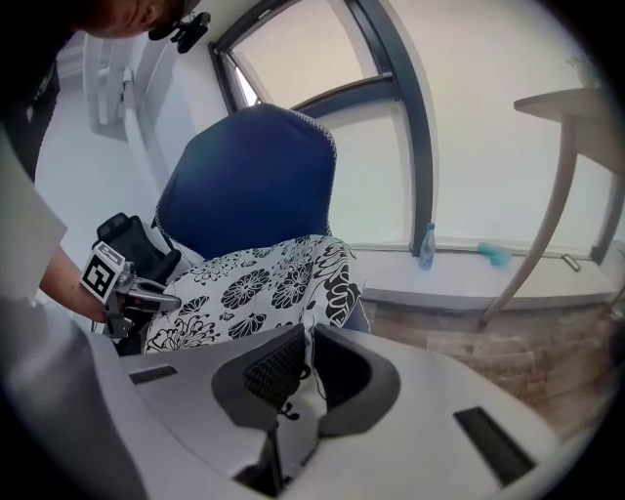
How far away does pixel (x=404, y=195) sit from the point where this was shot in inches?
Approximately 23.8 inches.
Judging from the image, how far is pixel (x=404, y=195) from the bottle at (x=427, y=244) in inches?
approx 9.7 inches
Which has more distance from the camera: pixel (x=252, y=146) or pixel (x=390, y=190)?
The farther one is pixel (x=390, y=190).
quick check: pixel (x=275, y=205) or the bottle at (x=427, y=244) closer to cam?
Pixel (x=275, y=205) is closer to the camera.
